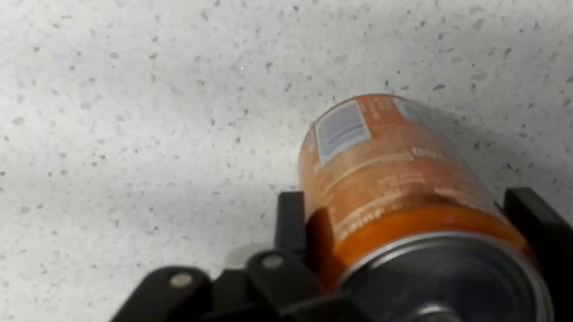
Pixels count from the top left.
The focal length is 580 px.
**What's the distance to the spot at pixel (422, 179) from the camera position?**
5.8 inches

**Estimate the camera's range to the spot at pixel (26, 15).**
8.1 inches

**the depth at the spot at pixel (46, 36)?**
8.2 inches

